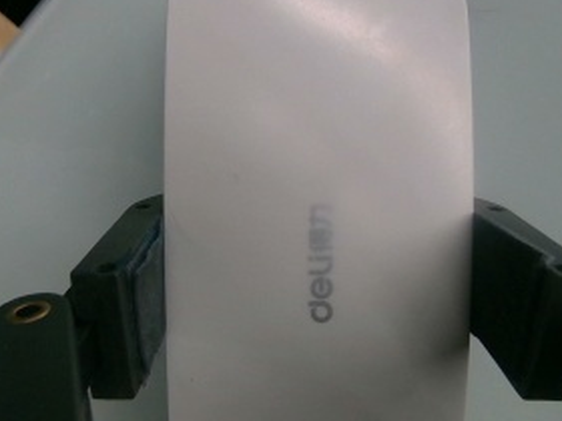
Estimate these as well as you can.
Q: distance between the eraser seen at <316, 173> and the spot at <394, 337>, in meters? Return JSON.
=> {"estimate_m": 0.04}
Q: distance between the spot at <199, 53> and the spot at <292, 385>, in meters? Return JSON.
=> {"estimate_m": 0.07}
Q: distance between the spot at <273, 71> and the spot at <410, 133>, in meters? Return JSON.
=> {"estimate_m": 0.03}
Q: distance between the spot at <239, 411> and the spot at <81, 349>, in meters? Return JSON.
=> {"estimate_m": 0.04}
What's the z-distance of the spot at <239, 411> from the camera, in meters? Return JSON.
=> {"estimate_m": 0.09}
